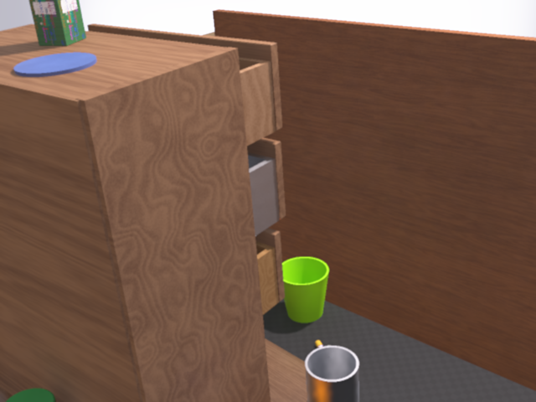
Comparing how far the mug @ [332, 368] and the spot at pixel [51, 200] are from the camera, the farther is the mug @ [332, 368].
From where the picture was taken, the coaster @ [55, 64] is about 0.692 m away.
Of the spot at pixel [450, 276] and the spot at pixel [252, 401], the one with the larger depth is the spot at pixel [450, 276].
The spot at pixel [433, 198] lies at roughly 1.189 m from the camera.
For the spot at pixel [399, 177] versus the spot at pixel [274, 371], the deeper object is the spot at pixel [399, 177].
The estimated depth of the cup @ [305, 296] from the camera is 1.086 m.
From the viewpoint of this photo, the spot at pixel [275, 373] is 1.011 m away.
